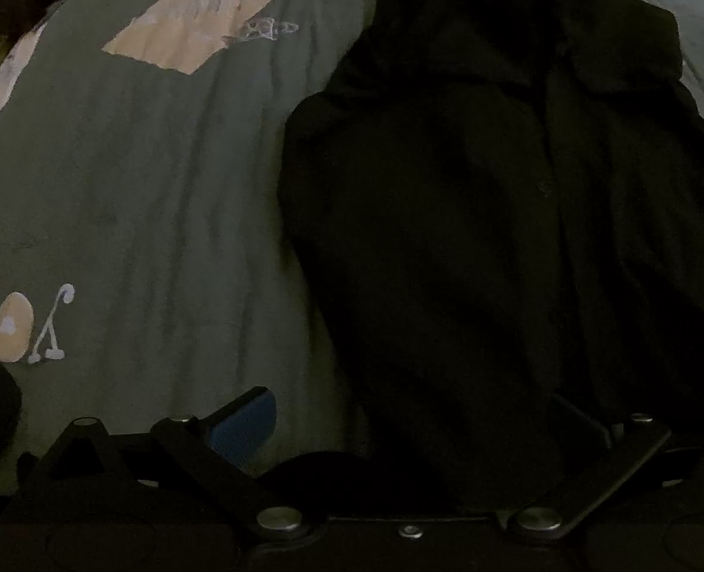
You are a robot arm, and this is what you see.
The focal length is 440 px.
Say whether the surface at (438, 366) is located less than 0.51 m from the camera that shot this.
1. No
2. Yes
2.
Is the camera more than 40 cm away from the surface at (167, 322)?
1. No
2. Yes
1.
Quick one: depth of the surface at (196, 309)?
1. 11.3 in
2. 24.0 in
1.
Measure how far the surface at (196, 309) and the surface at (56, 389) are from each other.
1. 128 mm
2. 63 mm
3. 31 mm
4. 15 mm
1.
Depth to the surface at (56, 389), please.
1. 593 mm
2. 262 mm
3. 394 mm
2.
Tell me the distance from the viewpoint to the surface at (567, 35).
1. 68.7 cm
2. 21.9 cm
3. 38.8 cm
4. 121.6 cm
3.
